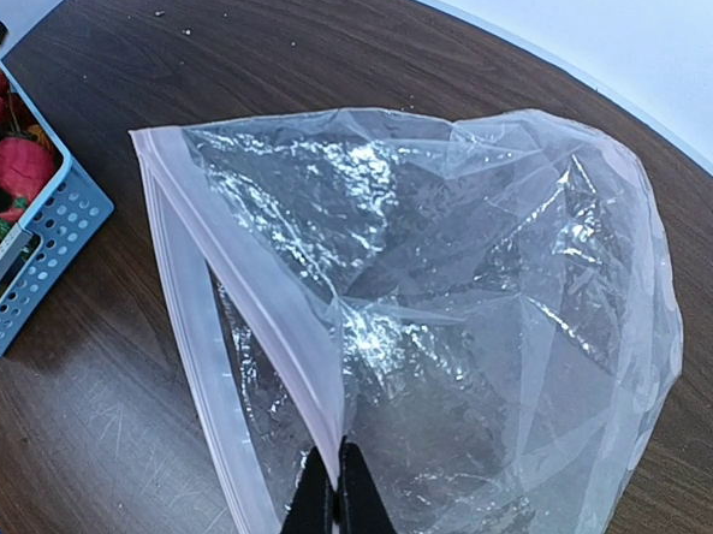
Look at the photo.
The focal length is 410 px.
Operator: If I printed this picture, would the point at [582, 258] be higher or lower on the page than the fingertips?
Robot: higher
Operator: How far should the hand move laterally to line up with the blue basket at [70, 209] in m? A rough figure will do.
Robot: 0.21 m to the left
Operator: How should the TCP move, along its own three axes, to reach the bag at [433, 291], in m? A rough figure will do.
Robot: 0.07 m to the right, 0.06 m down and 0.18 m forward
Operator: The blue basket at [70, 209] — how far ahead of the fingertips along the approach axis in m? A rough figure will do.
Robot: 0.20 m
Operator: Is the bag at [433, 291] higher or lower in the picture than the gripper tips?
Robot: higher
